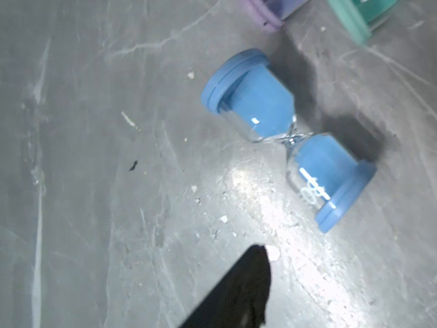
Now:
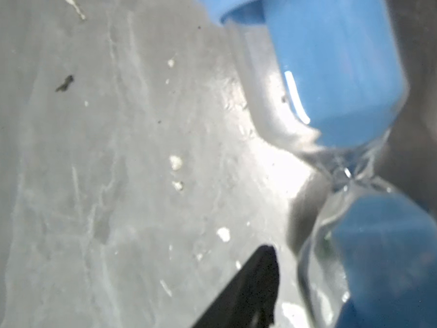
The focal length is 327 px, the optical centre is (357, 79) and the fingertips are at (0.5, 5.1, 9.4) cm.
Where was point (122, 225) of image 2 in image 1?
[170, 233]
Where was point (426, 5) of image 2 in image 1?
[294, 81]
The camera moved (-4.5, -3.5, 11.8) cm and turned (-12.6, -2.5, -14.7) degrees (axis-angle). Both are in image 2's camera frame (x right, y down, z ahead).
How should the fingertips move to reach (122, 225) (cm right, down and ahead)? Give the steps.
Same point in image 1: (170, 233)
Lens distortion: small
With the camera's turn undone = (170, 233) rotated by (12.6, 2.5, 14.7) degrees = (177, 105)
Disparity in y = 105 - 225 = -120 px
Pixels from centre = 105 - 79 = 26 px
Depth = (focal length * move down - pixels from centre * move ahead) / disparity = (327 * (-3.5) - 26 * 11.8) / (-120) = (-1144.5 - 306.8) / (-120) = -1451.3 / (-120) = 12.1 cm
Right of the camera ≈ -8.7 cm
Down from the camera ≈ 5.0 cm
From the fingertips = (right, down, depth) - fingertips = (-8.7, 5.0, 12.1) - (0.5, 5.1, 9.4) = (-9.2, -0.1, 2.7) cm
Would closing now pinch that exact spot? no
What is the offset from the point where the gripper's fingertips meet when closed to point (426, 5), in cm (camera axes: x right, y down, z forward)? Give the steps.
Same point in image 1: (294, 81)
Lens distortion: small
With the camera's turn undone = (294, 81) rotated by (12.6, 2.5, 14.7) degrees = (318, -6)
Disparity in x = 318 - 426 = -108 px
Pixels from centre = 318 - 357 = -39 px
Depth = (focal length * move right - pixels from centre * move ahead) / disparity = (327 * (-4.5) - (-39) * 11.8) / (-108) = (-1471.5 - (-460.2)) / (-108) = -1011.3 / (-108) = 9.4 cm
Right of the camera = (x - centre x) * depth / focal length = (426 - 357) * 9.4 / 327 = 2.0 cm
Down from the camera = (y - centre y) * depth / focal length = (5 - 79) * 9.4 / 327 = -2.1 cm
From the fingertips = (right, down, depth) - fingertips = (2.0, -2.1, 9.4) - (0.5, 5.1, 9.4) = (1.5, -7.2, 0.0) cm
Would closing now pinch that exact spot? no
